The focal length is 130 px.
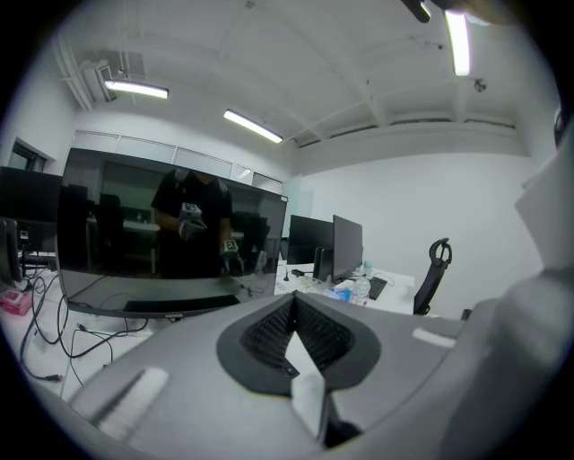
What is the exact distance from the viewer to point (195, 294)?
28.3 cm

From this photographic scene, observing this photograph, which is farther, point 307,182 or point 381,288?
point 307,182

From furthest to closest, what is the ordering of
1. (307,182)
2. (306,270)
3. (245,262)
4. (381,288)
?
(307,182)
(306,270)
(381,288)
(245,262)

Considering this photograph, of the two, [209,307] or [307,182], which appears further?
[307,182]

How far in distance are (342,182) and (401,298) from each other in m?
2.350

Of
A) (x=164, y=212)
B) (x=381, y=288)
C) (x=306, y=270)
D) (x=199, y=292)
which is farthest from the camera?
(x=306, y=270)

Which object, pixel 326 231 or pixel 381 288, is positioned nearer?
pixel 381 288

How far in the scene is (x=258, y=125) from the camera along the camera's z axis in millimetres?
1980

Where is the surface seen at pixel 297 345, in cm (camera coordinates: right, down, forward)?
(2.5, 36.5, 34.3)

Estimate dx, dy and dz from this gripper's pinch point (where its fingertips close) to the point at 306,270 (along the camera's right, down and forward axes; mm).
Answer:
(135, 300, 983)

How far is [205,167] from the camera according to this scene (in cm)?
221.2

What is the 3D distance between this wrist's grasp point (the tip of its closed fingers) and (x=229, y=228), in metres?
0.279

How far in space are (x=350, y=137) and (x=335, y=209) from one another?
1640 mm

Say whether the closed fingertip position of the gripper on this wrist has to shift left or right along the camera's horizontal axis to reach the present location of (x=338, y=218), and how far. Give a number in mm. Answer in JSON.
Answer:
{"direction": "right", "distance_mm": 279}

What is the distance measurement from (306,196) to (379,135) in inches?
80.96

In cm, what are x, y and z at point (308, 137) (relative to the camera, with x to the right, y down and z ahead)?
(52.7, -241.9, 318.4)

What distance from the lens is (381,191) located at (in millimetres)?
1966

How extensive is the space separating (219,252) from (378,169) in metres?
2.678

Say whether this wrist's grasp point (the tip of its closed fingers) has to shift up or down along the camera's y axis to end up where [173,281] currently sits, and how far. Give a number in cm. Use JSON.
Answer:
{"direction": "down", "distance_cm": 7.1}

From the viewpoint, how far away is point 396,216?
1777 millimetres

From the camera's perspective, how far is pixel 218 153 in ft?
7.585

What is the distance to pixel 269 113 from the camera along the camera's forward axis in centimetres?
242.8

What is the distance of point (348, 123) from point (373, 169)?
1.301 metres

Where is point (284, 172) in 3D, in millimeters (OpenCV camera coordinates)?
(-118, -1506, 3431)

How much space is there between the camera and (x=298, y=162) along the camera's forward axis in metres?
3.621

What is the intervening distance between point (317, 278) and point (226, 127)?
10.580 feet

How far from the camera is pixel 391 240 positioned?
1.817 meters
